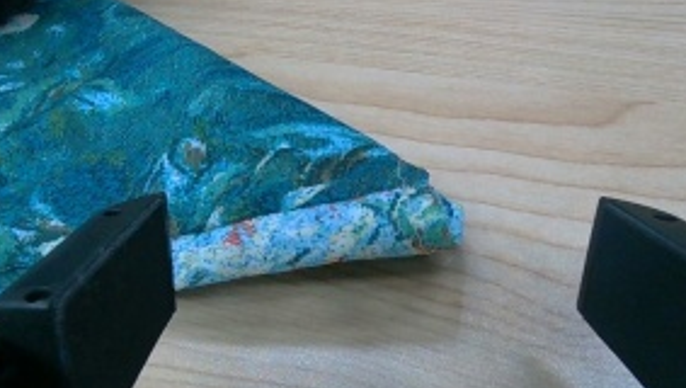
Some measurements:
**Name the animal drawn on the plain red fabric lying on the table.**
the fabric is blue-green with a painterly pattern, not plain red

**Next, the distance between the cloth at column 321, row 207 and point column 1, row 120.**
~11.8 cm

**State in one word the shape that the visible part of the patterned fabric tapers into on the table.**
triangle

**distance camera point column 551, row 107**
~16.0 cm

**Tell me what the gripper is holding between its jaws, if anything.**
nothing, the jaws are open

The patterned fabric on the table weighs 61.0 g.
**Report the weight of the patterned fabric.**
61.0 g

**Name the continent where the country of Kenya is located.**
Africa

